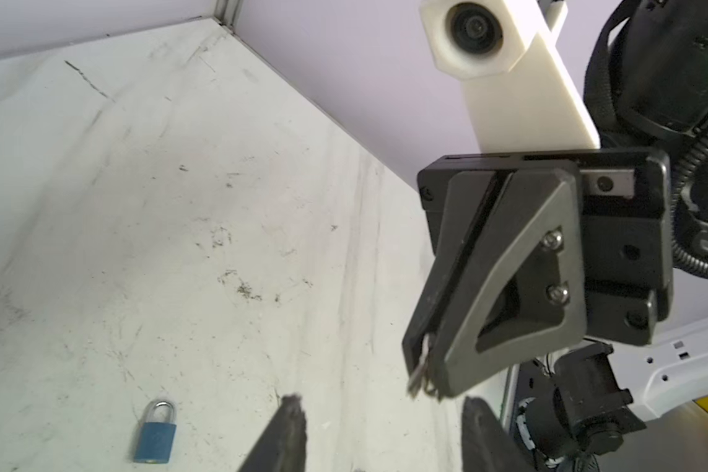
Compute the distance along the gripper's forward axis from the finger tips to the key at pixel (417,386). (in metres) Round it. -> 0.03
By how much, and which way, is the key at pixel (417,386) off to the side of the gripper? (in metres) Round it. Use signs: + is left. -> -0.01
